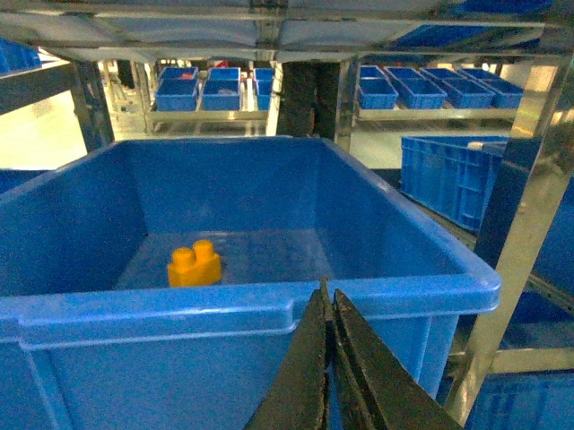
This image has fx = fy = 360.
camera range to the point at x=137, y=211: 60.3 cm
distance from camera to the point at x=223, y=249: 59.2 cm
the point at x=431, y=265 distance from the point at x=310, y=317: 18.0 cm
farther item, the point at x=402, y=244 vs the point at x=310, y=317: the point at x=402, y=244
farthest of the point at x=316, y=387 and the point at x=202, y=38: the point at x=202, y=38
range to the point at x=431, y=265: 24.2 cm
